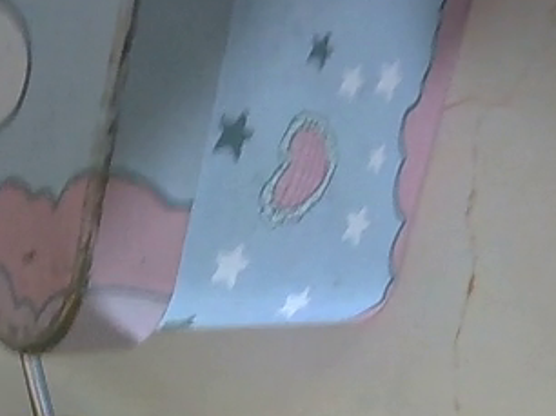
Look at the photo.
(1) Depth to the point at column 157, row 200, please.
Solution: roughly 3.6 inches
(2) Which sits closer to the camera, the point at column 393, row 8 or the point at column 400, row 364, in this frame?
Solution: the point at column 393, row 8
(3) distance camera the point at column 162, row 66
Solution: roughly 3.5 inches
(4) need distance the point at column 206, row 153 to the point at column 157, row 200
Solution: roughly 0.4 inches
(5) the point at column 527, row 4 further from lens than the point at column 206, row 153
True or false?
Solution: true
(6) How far away from the viewer does the point at column 149, row 375 sit?
Solution: roughly 7.6 inches
